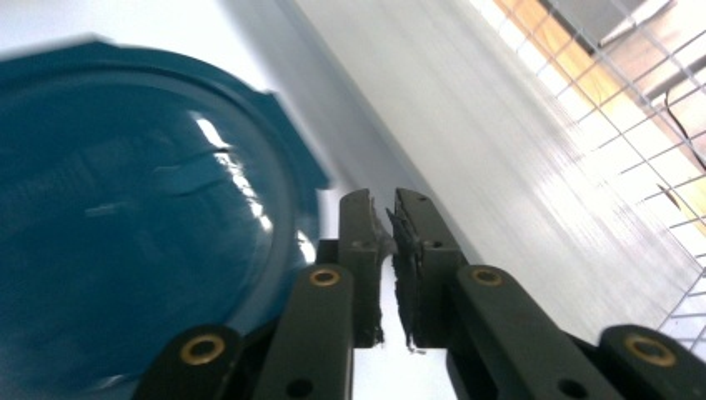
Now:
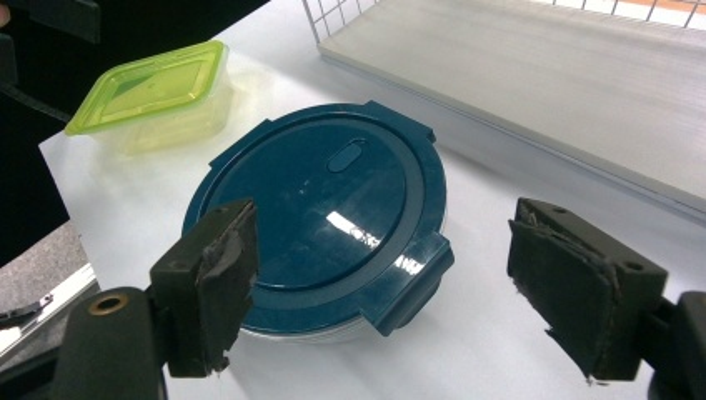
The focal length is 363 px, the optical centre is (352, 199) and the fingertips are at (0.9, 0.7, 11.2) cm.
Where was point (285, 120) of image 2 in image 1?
[132, 57]
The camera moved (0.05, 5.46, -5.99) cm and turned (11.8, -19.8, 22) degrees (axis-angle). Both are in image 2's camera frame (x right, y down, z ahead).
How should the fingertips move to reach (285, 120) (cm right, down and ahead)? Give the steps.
Same point in image 1: (132, 57)
Lens distortion: small
With the camera's turn undone = (132, 57) rotated by (-11.8, 19.8, -22) degrees = (264, 204)
Disparity in y = 204 - 120 = 84 px
Pixels from centre = 204 - 199 = 5 px
Depth = (focal length * move down - pixels from centre * move ahead) / disparity = (363 * 5.46 - 5 * (-5.99)) / 84 = (1981.98 - (-29.95)) / 84 = 2011.93 / 84 = 24.0 cm
Right of the camera = (x - centre x) * depth / focal length = (285 - 352) * 24.0 / 363 = -4.4 cm
Down from the camera = (y - centre y) * depth / focal length = (120 - 199) * 24.0 / 363 = -5.2 cm
Offset = (right, down, depth) - fingertips = (-4.4, -5.2, 24.0) - (0.9, 0.7, 11.2) = (-5.3, -5.9, 12.8) cm
Between the fingers? no
